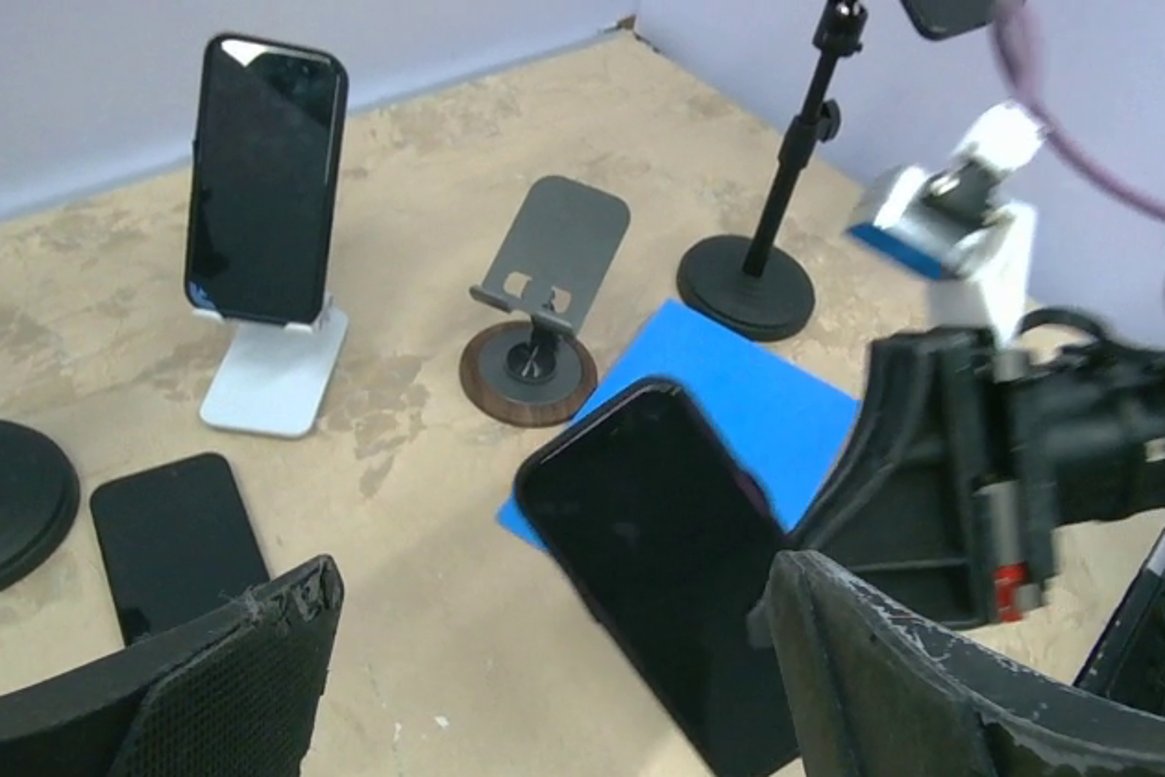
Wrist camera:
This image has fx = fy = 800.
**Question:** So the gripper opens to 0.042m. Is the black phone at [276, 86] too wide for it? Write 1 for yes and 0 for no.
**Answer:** 1

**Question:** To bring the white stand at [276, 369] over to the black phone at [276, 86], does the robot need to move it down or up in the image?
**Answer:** up

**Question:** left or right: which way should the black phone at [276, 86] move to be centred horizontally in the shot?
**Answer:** right

